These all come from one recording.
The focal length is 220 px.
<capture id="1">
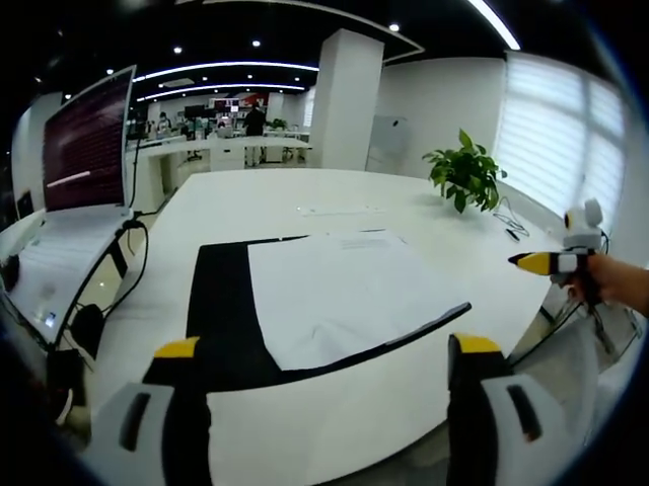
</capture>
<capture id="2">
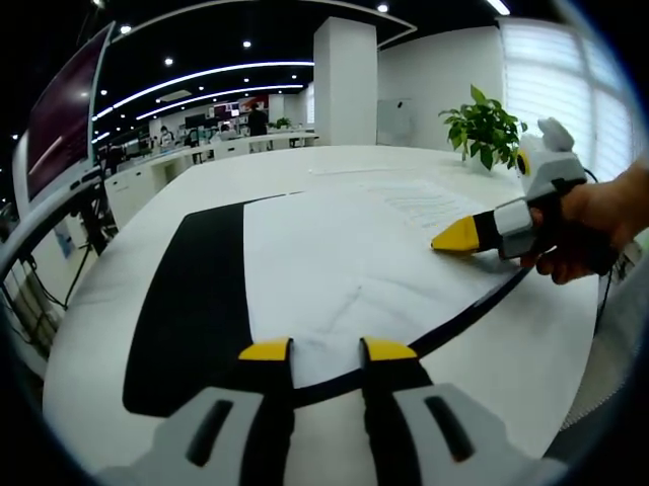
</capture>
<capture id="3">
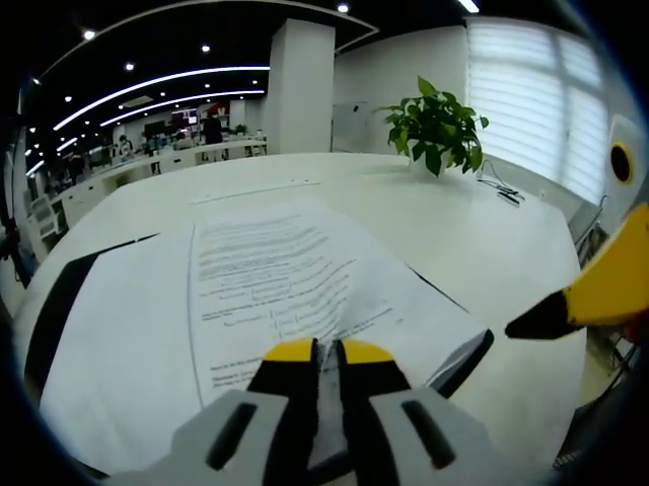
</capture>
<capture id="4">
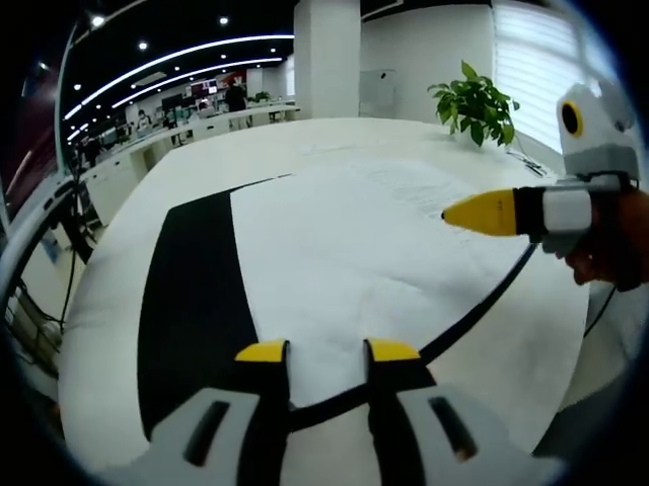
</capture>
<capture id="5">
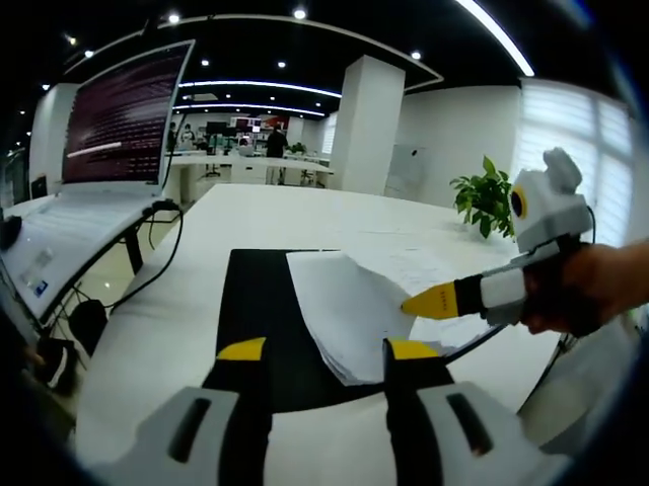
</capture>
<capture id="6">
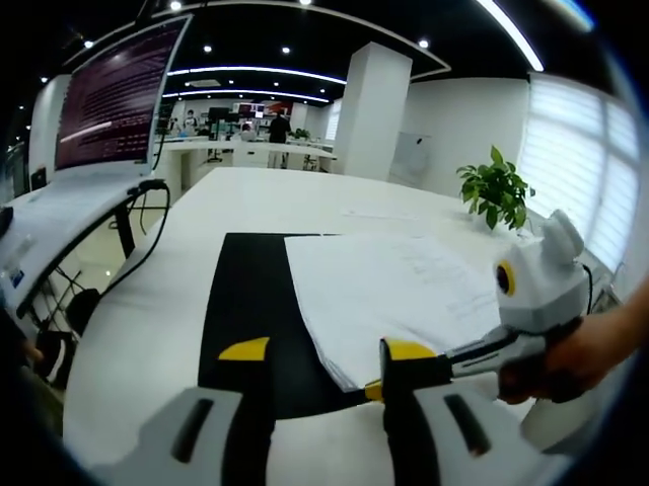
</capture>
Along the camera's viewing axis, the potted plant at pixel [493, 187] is 68.2 centimetres out.
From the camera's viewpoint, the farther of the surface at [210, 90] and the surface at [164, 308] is the surface at [210, 90].
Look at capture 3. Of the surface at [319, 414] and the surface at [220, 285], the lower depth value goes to the surface at [319, 414].
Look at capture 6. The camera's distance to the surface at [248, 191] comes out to 60.8 centimetres.
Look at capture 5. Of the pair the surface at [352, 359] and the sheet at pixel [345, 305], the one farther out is the sheet at pixel [345, 305].
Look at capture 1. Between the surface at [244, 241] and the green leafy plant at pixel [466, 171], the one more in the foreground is the surface at [244, 241].
